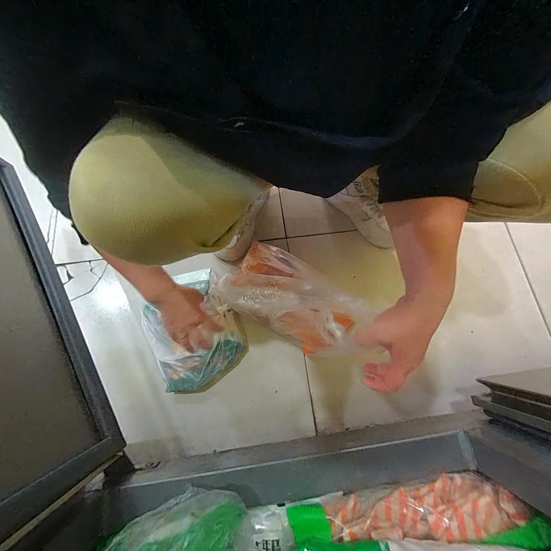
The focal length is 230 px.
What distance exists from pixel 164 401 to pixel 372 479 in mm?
424

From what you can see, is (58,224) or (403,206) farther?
(58,224)

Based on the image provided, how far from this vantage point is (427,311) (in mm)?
244

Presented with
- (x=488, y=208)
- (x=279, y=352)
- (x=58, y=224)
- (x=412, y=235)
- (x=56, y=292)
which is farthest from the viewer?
(x=58, y=224)

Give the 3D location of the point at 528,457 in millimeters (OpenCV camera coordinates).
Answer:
(332, 238, 304)

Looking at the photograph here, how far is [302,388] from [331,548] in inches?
10.21

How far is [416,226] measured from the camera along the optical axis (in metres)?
0.262

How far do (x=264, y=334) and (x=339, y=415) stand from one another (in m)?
0.239

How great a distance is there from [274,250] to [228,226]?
261mm

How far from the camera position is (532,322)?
570 mm

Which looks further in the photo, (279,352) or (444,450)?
(279,352)

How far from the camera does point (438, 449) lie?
34.9 cm

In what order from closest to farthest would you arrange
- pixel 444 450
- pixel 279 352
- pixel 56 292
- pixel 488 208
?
pixel 488 208
pixel 444 450
pixel 56 292
pixel 279 352

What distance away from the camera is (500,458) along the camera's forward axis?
1.062 ft

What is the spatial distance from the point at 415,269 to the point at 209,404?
0.493m

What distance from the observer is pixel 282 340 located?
53.4 centimetres

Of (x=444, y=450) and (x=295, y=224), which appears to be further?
(x=295, y=224)

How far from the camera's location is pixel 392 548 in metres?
0.270

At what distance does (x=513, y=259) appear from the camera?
61.8 centimetres

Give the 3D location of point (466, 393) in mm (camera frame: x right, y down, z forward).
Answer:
(425, 262, 514)

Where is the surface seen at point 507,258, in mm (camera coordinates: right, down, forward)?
(624, -46, 622)

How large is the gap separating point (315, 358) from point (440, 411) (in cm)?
28.5

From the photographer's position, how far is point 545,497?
0.914ft
